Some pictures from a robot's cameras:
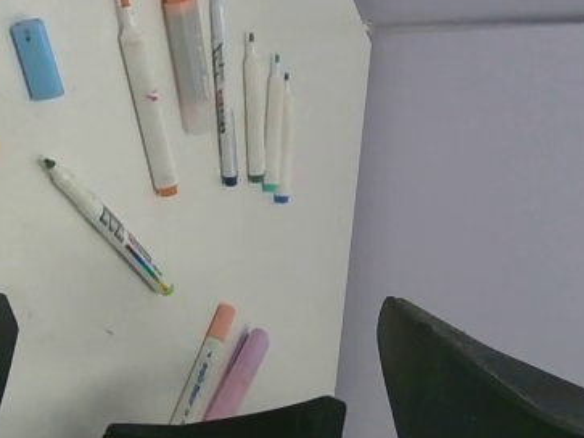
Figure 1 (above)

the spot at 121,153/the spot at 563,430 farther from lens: the spot at 121,153
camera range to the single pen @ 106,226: 295 mm
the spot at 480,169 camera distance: 902 mm
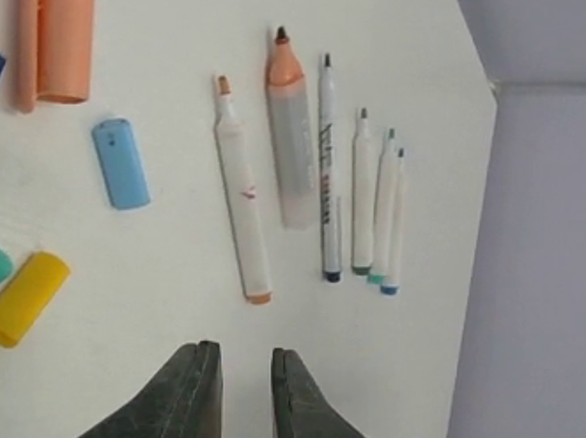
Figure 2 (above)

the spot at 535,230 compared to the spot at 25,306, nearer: the spot at 25,306
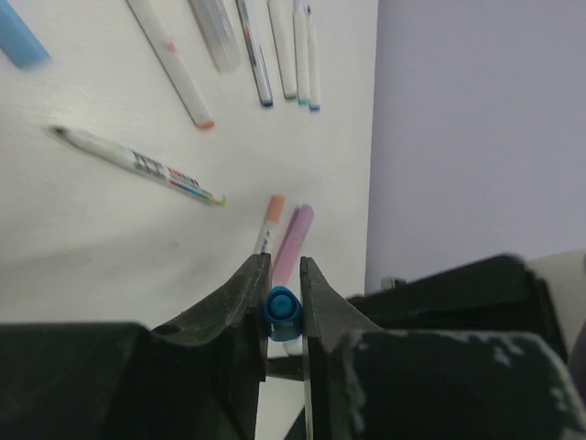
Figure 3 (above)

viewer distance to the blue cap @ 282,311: 110 mm
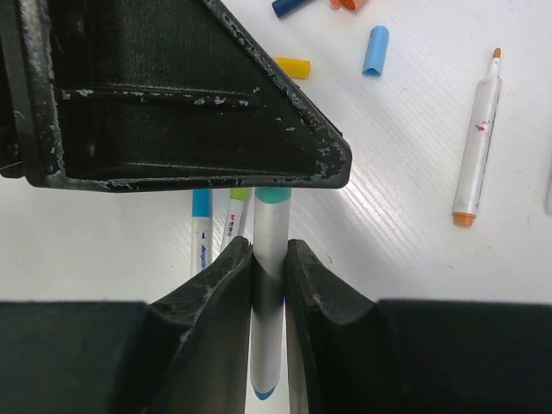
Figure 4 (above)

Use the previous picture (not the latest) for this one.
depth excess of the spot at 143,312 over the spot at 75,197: 47 mm
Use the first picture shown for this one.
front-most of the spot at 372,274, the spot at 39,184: the spot at 39,184
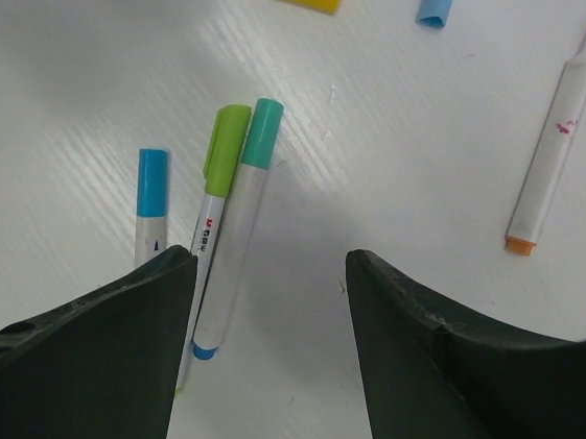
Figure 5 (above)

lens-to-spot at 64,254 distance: 189 mm
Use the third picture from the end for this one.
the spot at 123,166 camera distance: 196 mm
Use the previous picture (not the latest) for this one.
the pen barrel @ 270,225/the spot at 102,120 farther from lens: the pen barrel @ 270,225
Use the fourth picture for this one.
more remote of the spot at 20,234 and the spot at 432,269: the spot at 20,234
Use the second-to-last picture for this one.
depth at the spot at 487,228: 210 mm
